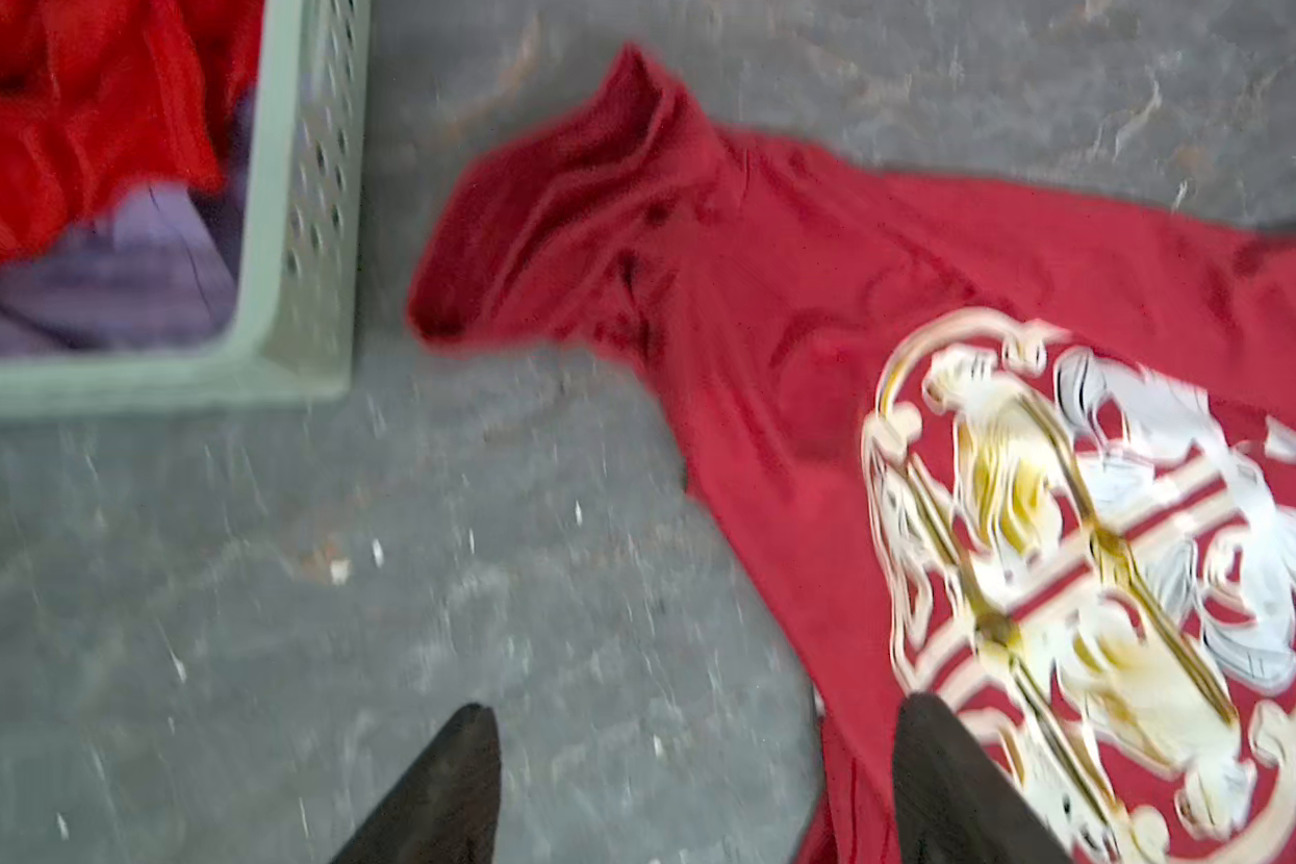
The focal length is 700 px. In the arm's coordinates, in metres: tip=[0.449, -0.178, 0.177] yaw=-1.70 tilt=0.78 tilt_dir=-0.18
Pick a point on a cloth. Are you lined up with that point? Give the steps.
Cloth: pixel (1256, 513)
Where the gripper would land if it went straight down: (671, 660)
Error right in the picture ≈ 0.229 m
Error up in the picture ≈ 0.047 m
Picture right, in the arm's axes = (cos(yaw), sin(yaw)) = (cos(-1.70), sin(-1.70)) = (-0.129, -0.992)
Picture up, in the arm's axes = (-sin(yaw), cos(yaw)) = (0.992, -0.129)
Move = error right · picture right + error up · picture up = 0.229 · (-0.129, -0.992) + 0.047 · (0.992, -0.129) = (0.017, -0.233) m
Goal = tip + move = (0.449, -0.178) + (0.017, -0.233) = (0.466, -0.411) m
Distance to move = √(0.017² + (-0.233)²) = 0.234 m
Lined up (within 0.02 m)? 0.234 ≥ 0.02, so no
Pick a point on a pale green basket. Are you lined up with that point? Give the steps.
Pale green basket: pixel (278, 357)
Where the gripper would land if it went straight down: (671, 660)
Error right in the picture ≈ -0.118 m
Error up in the picture ≈ 0.085 m
Picture right, in the arm's axes = (cos(yaw), sin(yaw)) = (cos(-1.70), sin(-1.70)) = (-0.129, -0.992)
Picture up, in the arm's axes = (-sin(yaw), cos(yaw)) = (0.992, -0.129)
Move = error right · picture right + error up · picture up = -0.118 · (-0.129, -0.992) + 0.085 · (0.992, -0.129) = (0.100, 0.106) m
Goal = tip + move = (0.449, -0.178) + (0.100, 0.106) = (0.549, -0.072) m
Distance to move = √(0.100² + 0.106²) = 0.146 m
Lined up (within 0.02 m)? 0.146 ≥ 0.02, so no
